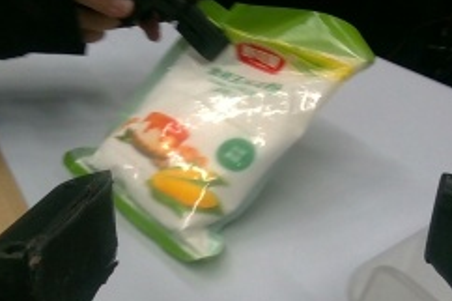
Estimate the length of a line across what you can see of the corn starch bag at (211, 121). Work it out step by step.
Real size ≈ 19.6 cm
Edges: (129, 218), (305, 12)
Size in the image = √((305 - 129)² + (218 - 12)²) = 271 px
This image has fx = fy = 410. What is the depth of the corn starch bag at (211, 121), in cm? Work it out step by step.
Distance from the camera = focal length · real size / size in the image = 410 · 19.6 / 271 = 29.7 cm
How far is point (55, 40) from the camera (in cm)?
33.7
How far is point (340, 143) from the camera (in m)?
0.391
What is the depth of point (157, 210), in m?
0.271
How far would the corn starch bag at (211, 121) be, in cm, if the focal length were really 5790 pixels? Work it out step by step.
Distance from the camera = focal length · real size / size in the image = 5790 · 19.6 / 271 = 418.8 cm
